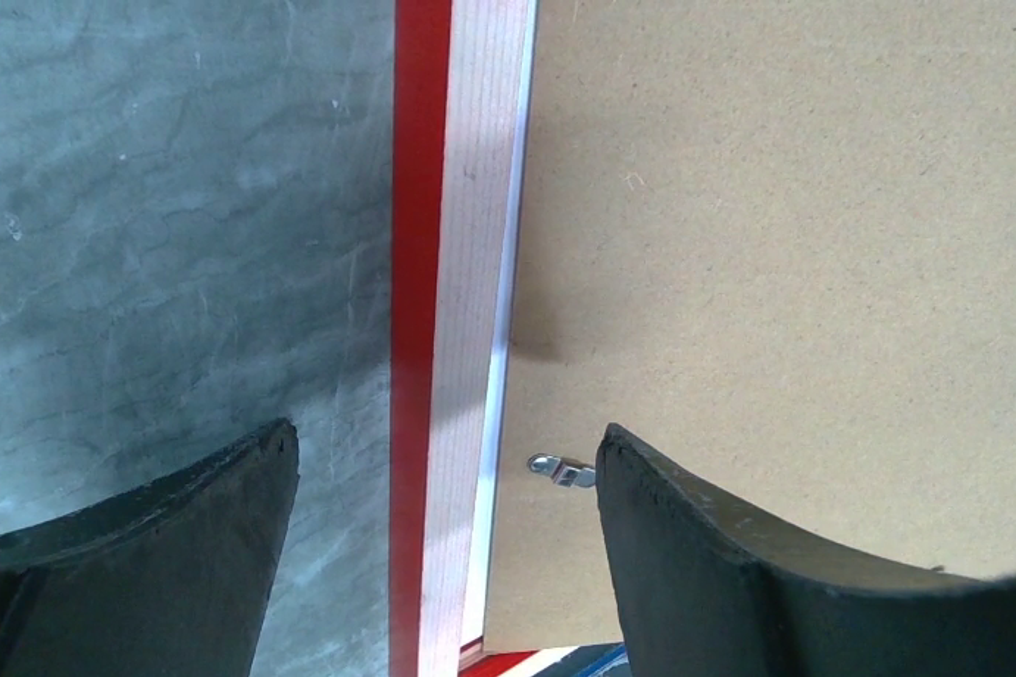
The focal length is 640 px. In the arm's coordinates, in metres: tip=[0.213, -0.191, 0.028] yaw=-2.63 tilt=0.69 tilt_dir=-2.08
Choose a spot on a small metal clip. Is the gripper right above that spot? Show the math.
Small metal clip: pixel (569, 471)
Going straight down, the gripper lands at: (430, 419)
Gap right in the image ≈ 0.044 m
Gap up in the image ≈ -0.035 m
Image right, in the arm's axes = (cos(yaw), sin(yaw)) = (cos(-2.63), sin(-2.63)) = (-0.872, -0.490)
Image up, in the arm's axes = (-sin(yaw), cos(yaw)) = (0.490, -0.872)
Move = gap right × image right + gap up × image up = 0.044 × (-0.872, -0.490) + (-0.035) × (0.490, -0.872) = (-0.056, 0.009) m
Target = tip + move = (0.213, -0.191) + (-0.056, 0.009) = (0.157, -0.182) m
Distance to move = √((-0.056)² + 0.009²) = 0.057 m
Lined up (within 0.02 m)? 0.057 ≥ 0.02, so no
